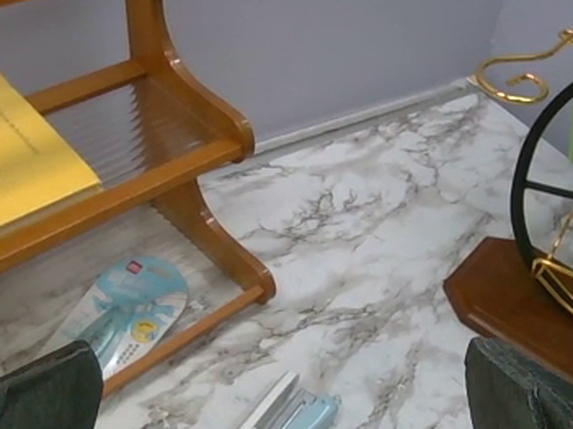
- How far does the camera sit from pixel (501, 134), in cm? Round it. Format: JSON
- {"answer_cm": 81}
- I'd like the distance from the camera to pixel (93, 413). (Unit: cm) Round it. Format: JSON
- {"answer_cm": 14}
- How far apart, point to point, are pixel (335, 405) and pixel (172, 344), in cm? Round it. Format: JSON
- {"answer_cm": 14}
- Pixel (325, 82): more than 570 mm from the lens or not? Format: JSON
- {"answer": true}
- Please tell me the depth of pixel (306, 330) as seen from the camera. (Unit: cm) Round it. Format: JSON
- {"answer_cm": 56}
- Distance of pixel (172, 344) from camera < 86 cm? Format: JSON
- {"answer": true}
